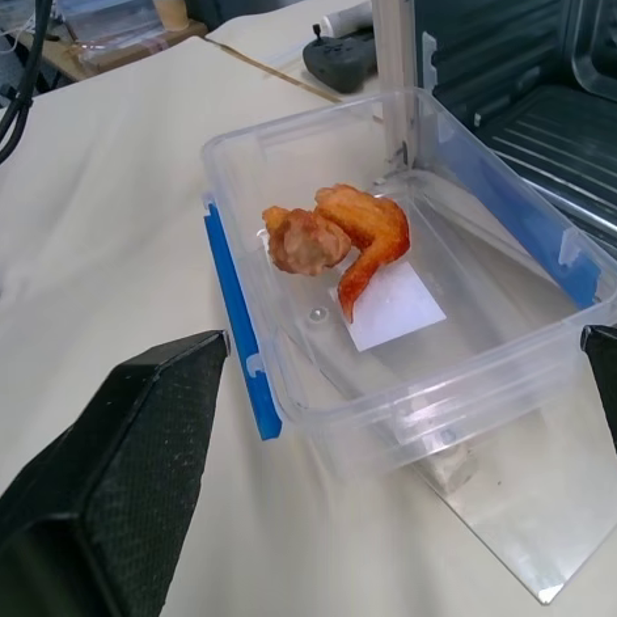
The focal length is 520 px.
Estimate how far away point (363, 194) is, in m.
0.311
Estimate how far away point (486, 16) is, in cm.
33.7
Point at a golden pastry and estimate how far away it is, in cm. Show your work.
Pixel: (334, 237)
Edges: (268, 239), (352, 245)
Size in pixels = √((352 − 268)² + (245 − 239)²) = 84 px
Physical size ≈ 4.7 cm
Depth = focal length × physical size / size in pixels = 520 × 4.7 / 84 = 29.1 cm
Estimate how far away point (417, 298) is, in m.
0.312
